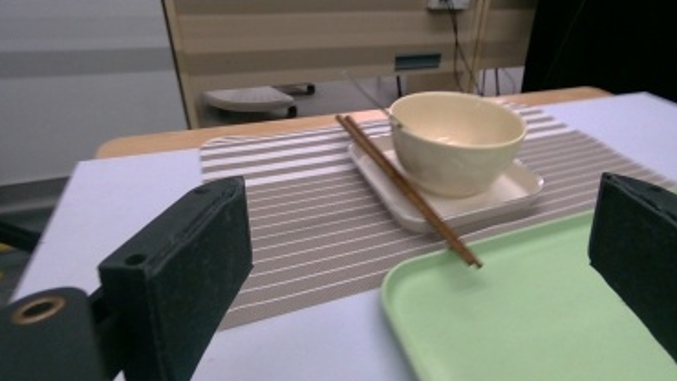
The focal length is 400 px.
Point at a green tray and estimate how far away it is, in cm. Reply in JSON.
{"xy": [522, 323], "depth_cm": 24.0}
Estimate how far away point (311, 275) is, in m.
0.267
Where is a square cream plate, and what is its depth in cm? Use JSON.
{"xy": [520, 180], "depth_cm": 37.6}
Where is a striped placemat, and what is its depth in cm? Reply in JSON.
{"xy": [332, 240], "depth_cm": 29.9}
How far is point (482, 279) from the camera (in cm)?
27.0
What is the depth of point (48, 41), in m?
1.102
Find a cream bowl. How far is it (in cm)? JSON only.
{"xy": [460, 156], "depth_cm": 30.4}
